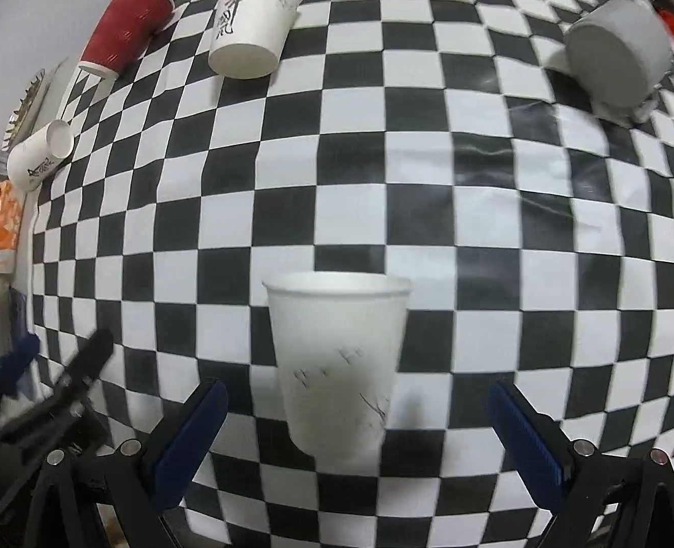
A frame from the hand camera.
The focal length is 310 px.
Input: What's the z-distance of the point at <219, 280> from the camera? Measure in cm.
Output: Approx. 20.6 cm.
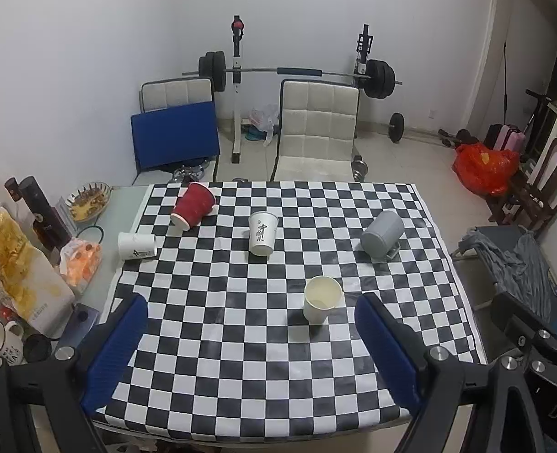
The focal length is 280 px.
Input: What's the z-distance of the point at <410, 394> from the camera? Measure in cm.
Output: Approx. 7.0 cm.
